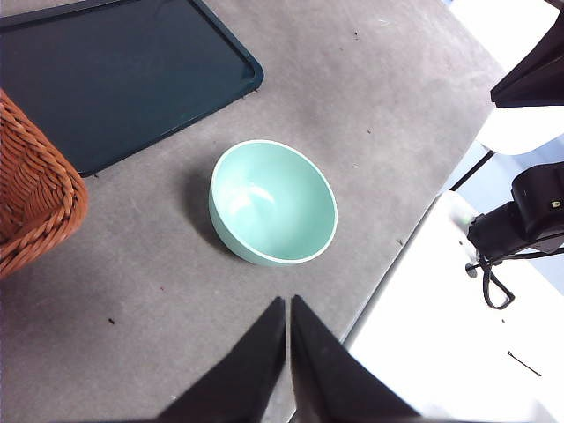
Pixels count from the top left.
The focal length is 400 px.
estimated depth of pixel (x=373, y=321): 40.6 centimetres
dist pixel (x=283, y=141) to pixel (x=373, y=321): 21.9 centimetres
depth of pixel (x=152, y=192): 35.4 centimetres
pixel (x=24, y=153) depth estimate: 26.5 centimetres
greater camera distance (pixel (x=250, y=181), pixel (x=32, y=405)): pixel (x=250, y=181)
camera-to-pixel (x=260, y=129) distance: 45.1 centimetres
